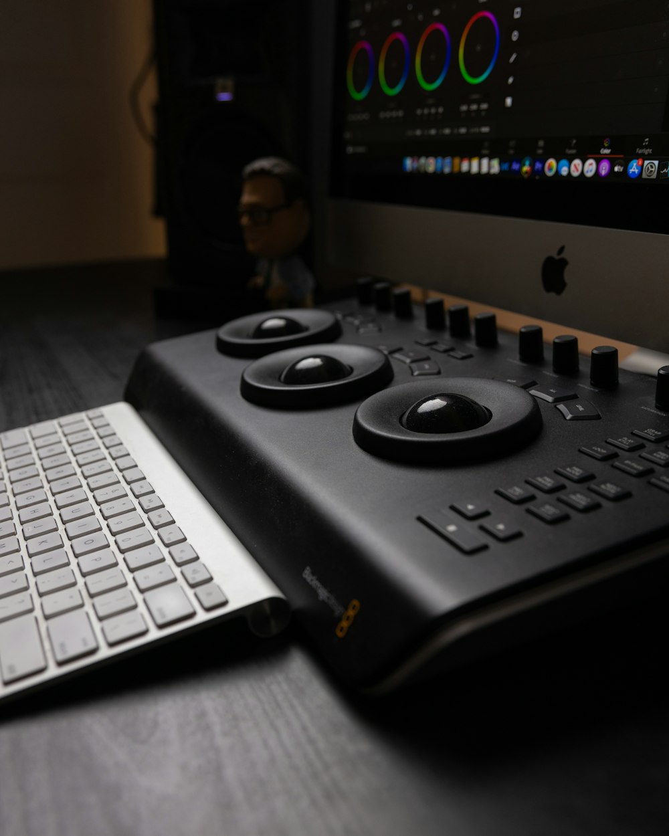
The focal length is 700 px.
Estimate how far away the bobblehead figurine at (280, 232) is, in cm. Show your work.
Edges: (270, 156), (280, 308)
True size ≈ 18.1 cm
Apparent size = sqrt((280 - 270)^2 + (308 - 156)^2) = 152 px
Distance = focal length * true size / apparent size = 700 * 18.1 / 152 = 83.4 cm
